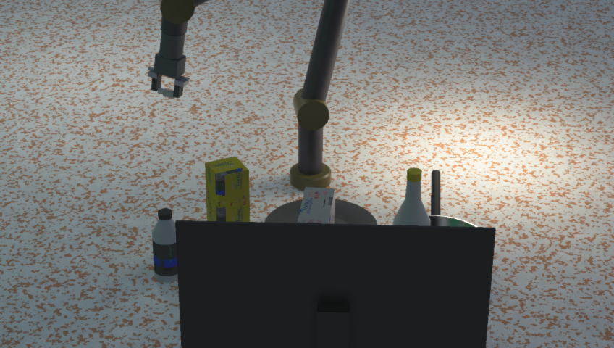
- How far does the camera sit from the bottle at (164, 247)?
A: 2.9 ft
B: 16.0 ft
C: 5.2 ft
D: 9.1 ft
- D: 9.1 ft
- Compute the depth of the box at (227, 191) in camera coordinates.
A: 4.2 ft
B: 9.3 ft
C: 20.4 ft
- B: 9.3 ft
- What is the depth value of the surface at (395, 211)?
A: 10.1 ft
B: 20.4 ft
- A: 10.1 ft
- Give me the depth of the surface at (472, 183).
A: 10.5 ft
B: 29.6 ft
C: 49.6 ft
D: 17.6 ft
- A: 10.5 ft
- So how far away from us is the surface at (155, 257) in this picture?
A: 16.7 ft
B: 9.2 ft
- B: 9.2 ft
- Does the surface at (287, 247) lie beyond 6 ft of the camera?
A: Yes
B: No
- A: Yes
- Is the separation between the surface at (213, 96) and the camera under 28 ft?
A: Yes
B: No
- A: Yes
